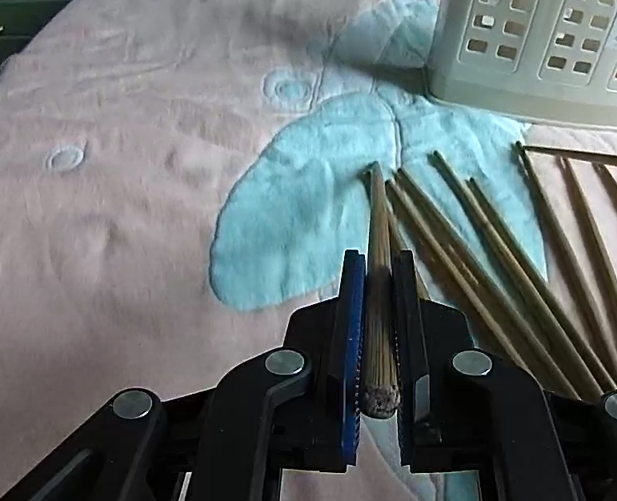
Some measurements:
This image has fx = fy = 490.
The spot at pixel <598, 49> or the spot at pixel <310, 63>: which one is farther away from the camera? The spot at pixel <310, 63>
depth from camera for the cream utensil holder at <553, 32> 28.5cm
Between the spot at pixel <58, 175> and the spot at pixel <189, 54>, what's closest to the camera? The spot at pixel <58, 175>
Of the spot at pixel <122, 330> and the spot at pixel <294, 185>, which sits deeper in the scene? The spot at pixel <294, 185>
